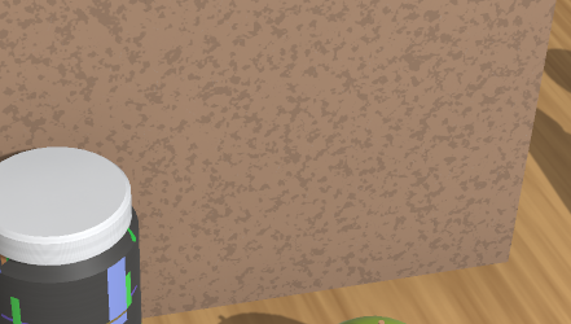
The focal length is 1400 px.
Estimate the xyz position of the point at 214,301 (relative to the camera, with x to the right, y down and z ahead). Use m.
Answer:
(-0.035, 0.068, 0.687)

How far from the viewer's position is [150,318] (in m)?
0.681

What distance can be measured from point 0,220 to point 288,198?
0.156 metres

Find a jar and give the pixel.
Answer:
[60,289]

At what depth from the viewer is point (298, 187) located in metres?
0.658

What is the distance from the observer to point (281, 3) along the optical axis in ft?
1.955

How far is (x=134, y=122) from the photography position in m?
0.611

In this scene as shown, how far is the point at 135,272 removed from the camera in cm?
58.8

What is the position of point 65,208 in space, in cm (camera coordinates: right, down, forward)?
(-8.9, 1.9, 56.4)

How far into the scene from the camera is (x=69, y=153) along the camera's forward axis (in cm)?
59.3

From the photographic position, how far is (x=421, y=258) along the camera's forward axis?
2.323 feet

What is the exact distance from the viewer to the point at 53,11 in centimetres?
56.8
